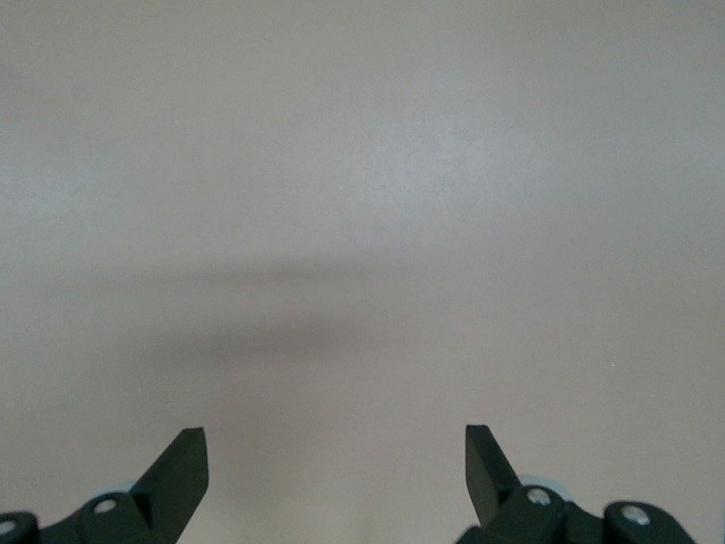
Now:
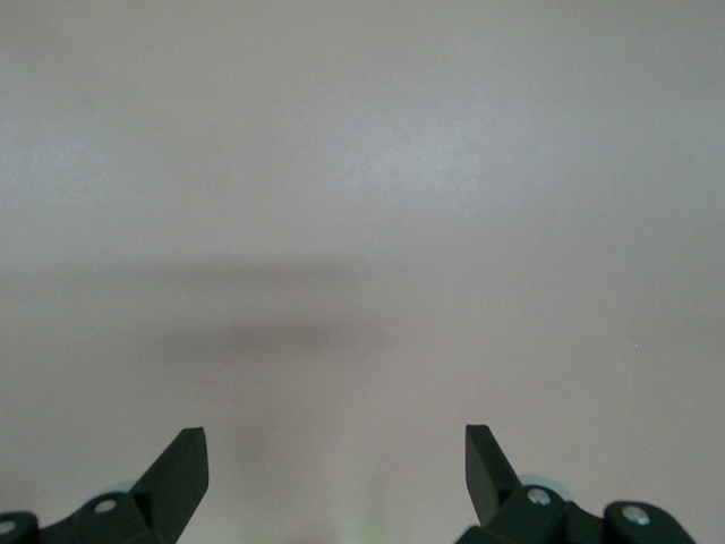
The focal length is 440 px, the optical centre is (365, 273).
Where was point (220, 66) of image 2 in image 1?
[195, 115]
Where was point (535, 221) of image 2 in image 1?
[507, 250]
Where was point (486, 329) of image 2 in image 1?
[466, 356]
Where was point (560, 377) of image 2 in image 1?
[540, 400]
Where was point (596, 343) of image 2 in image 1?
[574, 366]
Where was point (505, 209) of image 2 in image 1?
[478, 239]
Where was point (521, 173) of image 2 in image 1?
[491, 205]
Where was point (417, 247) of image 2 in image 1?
[394, 280]
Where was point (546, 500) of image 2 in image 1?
on the gripper
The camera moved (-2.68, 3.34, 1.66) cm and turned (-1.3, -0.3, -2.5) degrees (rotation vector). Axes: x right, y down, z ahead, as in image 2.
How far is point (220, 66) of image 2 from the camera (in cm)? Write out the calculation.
In image 1: (195, 115)
Lens distortion: small
Corrected for the turn = (195, 115) rotated by (1.3, 0.3, 2.5) degrees = (203, 97)
Disparity in y = 97 − 66 = 31 px
Pixels from centre = 97 − 273 = -176 px
Depth = (focal length × move down − pixels from centre × move ahead) ÷ disparity = (440 × 3.34 − (-176) × 1.66) ÷ 31 = (1469.6 − (-292.16)) ÷ 31 = 1761.76 ÷ 31 = 56.8 cm
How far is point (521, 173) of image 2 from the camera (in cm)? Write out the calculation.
In image 1: (491, 205)
Lens distortion: small
Corrected for the turn = (491, 205) rotated by (1.3, 0.3, 2.5) degrees = (497, 200)
Disparity in y = 200 − 173 = 27 px
Pixels from centre = 200 − 273 = -73 px
Depth = (focal length × move down − pixels from centre × move ahead) ÷ disparity = (440 × 3.34 − (-73) × 1.66) ÷ 27 = (1469.6 − (-121.18)) ÷ 27 = 1590.78 ÷ 27 = 58.9 cm
